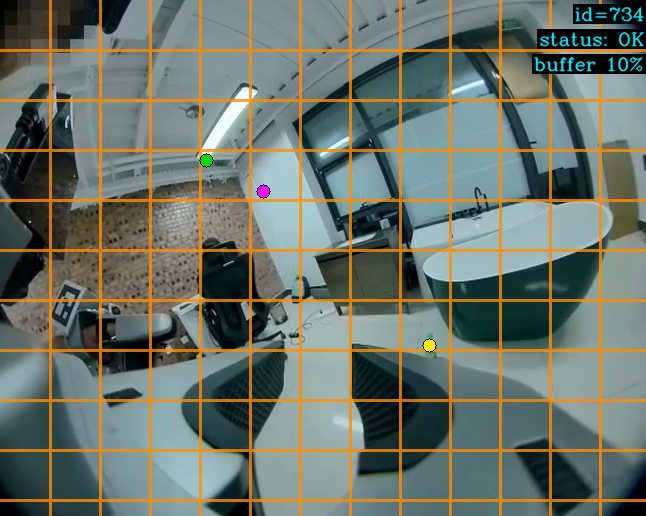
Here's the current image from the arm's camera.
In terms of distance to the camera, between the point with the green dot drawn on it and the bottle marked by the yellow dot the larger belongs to the point with the green dot drawn on it.
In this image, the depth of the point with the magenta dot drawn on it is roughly 2.59 m.
